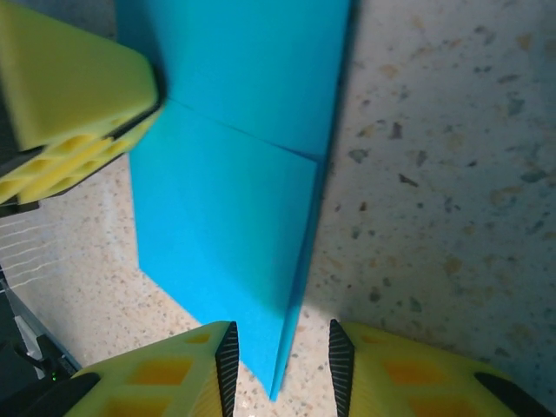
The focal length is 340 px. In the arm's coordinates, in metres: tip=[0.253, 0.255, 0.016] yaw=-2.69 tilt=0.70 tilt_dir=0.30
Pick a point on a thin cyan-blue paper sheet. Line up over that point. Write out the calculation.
Thin cyan-blue paper sheet: at (228, 165)
Where the gripper would land: (308, 317)
Gap right in the picture ≈ -0.029 m
Gap up in the picture ≈ 0.042 m
Picture right, in the arm's axes = (cos(yaw), sin(yaw)) = (cos(-2.69), sin(-2.69)) = (-0.900, -0.436)
Picture up, in the arm's axes = (-sin(yaw), cos(yaw)) = (0.436, -0.900)
Move = gap right × picture right + gap up × picture up = -0.029 × (-0.900, -0.436) + 0.042 × (0.436, -0.900) = (0.044, -0.025) m
Goal = tip + move = (0.253, 0.255) + (0.044, -0.025) = (0.297, 0.230) m
Distance to move = √(0.044² + (-0.025)²) = 0.051 m
Already lined up (within 0.02 m)? 0.051 ≥ 0.02, so no
